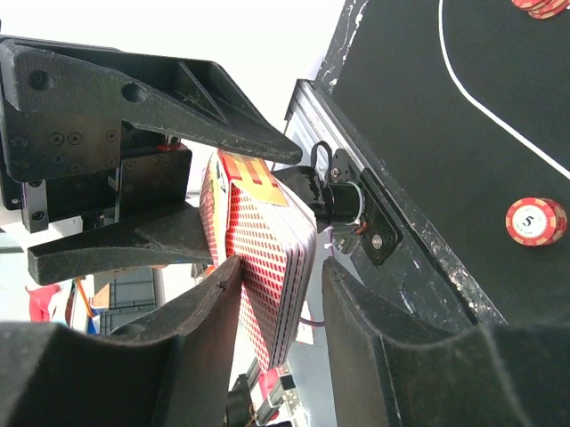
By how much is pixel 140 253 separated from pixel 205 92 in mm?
92

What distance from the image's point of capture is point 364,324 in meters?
0.08

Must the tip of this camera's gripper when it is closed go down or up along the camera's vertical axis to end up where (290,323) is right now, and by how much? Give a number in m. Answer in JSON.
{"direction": "down", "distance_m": 0.019}

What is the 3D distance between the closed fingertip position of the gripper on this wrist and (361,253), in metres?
0.41

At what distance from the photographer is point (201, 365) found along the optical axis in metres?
0.07

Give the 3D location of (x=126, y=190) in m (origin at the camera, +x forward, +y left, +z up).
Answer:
(0.198, 0.091, 0.015)

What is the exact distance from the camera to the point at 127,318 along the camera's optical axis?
91.08 inches

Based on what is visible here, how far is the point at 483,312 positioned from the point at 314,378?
420mm

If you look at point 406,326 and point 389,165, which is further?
point 389,165

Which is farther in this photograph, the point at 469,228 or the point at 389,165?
the point at 389,165

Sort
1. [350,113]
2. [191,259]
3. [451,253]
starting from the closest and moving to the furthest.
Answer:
1. [191,259]
2. [451,253]
3. [350,113]

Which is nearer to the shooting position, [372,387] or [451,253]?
[372,387]

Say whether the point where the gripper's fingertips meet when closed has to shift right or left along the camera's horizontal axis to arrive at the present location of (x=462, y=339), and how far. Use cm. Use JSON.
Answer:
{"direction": "right", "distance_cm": 2.1}

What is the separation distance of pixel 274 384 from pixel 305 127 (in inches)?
24.01

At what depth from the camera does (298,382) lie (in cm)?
75.1

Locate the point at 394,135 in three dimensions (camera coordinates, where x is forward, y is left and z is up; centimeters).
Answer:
(46.1, -14.5, 10.8)

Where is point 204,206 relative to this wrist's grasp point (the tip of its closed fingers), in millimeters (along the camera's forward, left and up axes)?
(54, 46, 26)

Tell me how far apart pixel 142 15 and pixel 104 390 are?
0.63 metres

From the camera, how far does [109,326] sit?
2264 mm

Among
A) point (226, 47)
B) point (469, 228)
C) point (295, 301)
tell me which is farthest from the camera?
point (226, 47)

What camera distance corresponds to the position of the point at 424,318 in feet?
1.39

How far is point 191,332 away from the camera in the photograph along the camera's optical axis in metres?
0.07

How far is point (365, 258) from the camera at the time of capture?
526 millimetres

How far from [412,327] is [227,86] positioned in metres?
0.16

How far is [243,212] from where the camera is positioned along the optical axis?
0.14 meters

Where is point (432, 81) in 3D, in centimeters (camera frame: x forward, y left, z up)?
(40.1, -17.0, 15.7)

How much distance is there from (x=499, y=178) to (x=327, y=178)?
0.30m
